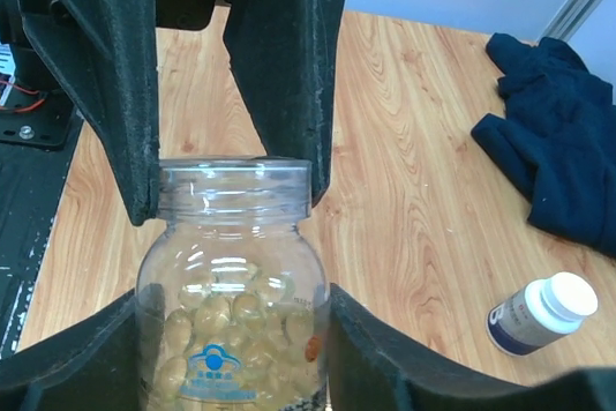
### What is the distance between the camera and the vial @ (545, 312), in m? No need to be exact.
0.37 m

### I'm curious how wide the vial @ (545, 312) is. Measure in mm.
50 mm

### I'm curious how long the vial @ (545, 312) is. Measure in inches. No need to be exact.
4 in

